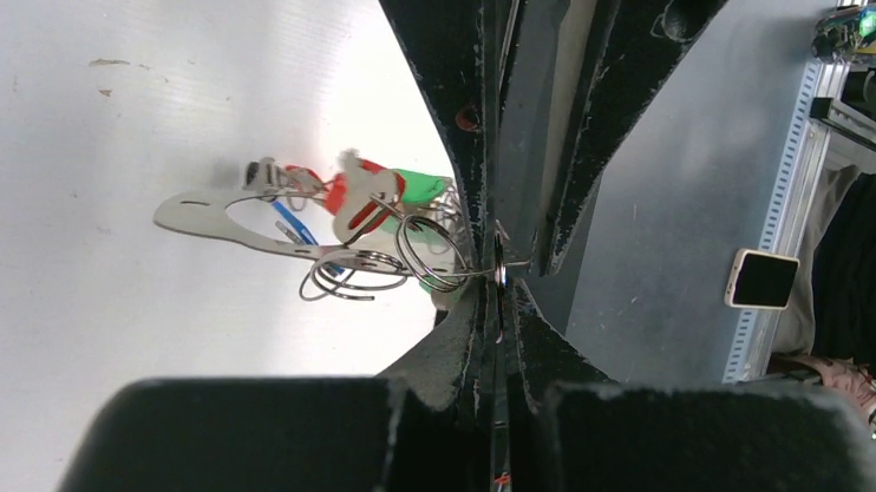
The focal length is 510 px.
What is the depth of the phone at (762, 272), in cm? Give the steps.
Physical span ≈ 7.9 cm
Edge pixels: (756, 307), (767, 253)
Apparent span = √((767 - 756)² + (307 - 253)²) = 55 px
Depth = focal length · physical span / apparent span = 510 · 7.9 / 55 = 73.3 cm
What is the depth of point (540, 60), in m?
0.44
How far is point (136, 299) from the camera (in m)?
0.31
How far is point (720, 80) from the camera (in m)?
0.59
